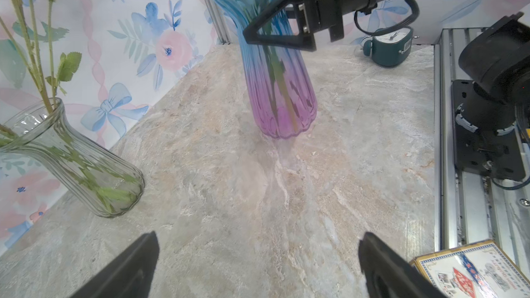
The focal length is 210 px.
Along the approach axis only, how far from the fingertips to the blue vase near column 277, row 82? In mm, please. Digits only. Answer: 221
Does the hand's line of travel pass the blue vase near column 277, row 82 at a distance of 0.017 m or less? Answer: no
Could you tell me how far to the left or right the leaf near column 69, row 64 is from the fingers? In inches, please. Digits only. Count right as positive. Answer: -12.1
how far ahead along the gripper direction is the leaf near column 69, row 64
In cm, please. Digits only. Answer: 28.2
